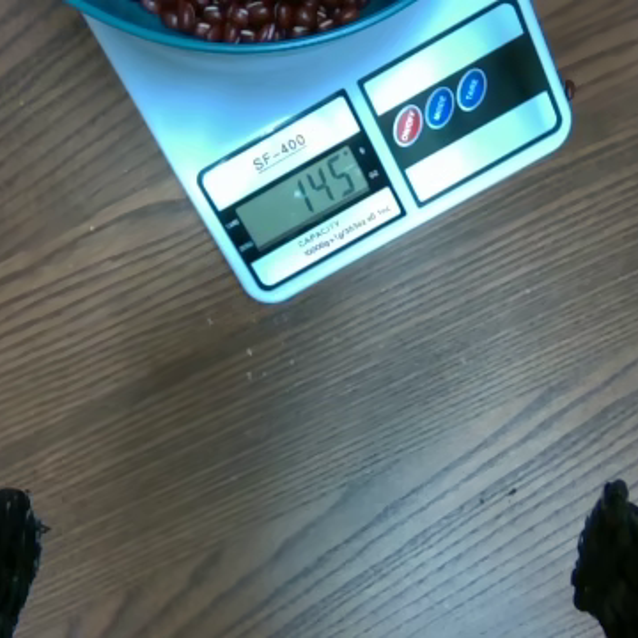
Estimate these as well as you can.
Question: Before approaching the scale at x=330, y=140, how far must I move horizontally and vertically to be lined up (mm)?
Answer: Approximately 4 mm to the right and 36 mm up.

